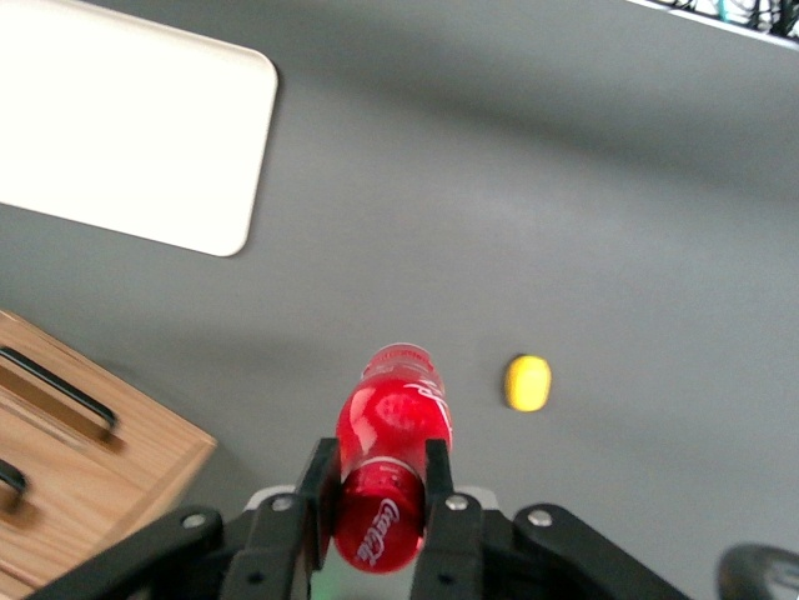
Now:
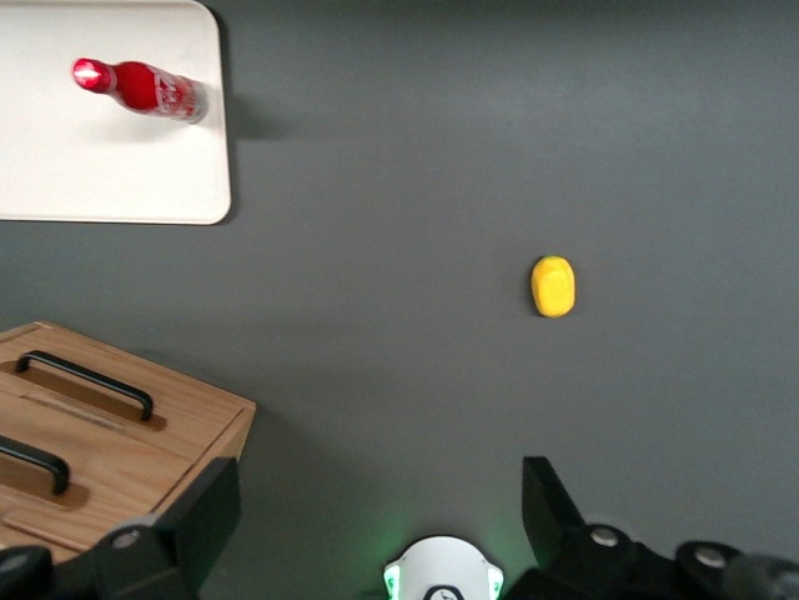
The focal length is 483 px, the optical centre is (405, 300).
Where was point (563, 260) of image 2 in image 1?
[544, 362]
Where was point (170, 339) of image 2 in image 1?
[143, 357]
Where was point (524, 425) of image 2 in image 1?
hidden
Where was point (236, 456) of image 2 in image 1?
[183, 492]
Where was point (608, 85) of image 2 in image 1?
[607, 218]
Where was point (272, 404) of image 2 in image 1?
[232, 442]
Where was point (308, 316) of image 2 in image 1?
[291, 364]
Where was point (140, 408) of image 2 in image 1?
[103, 427]
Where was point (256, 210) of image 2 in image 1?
[267, 252]
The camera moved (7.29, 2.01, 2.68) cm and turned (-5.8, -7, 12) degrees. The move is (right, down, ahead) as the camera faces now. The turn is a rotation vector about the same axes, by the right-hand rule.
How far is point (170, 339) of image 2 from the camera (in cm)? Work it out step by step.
In image 1: (143, 357)
Lens distortion: small
Corrected for the turn = (143, 357) rotated by (5.8, 7, -12) degrees = (228, 350)
Parallax in x = 228 − 170 = 58 px
Pixels from centre = 228 − 405 = -177 px
Depth = (focal length × move right − pixels from centre × move ahead) / parallax = (483 × 7.29 − (-177) × 2.68) / 58 = (3521.07 − (-474.36)) / 58 = 3995.43 / 58 = 68.9 cm
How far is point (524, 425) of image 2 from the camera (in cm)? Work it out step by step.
In image 1: hidden, so can't triangulate
Estimated depth ≈ 69.5 cm
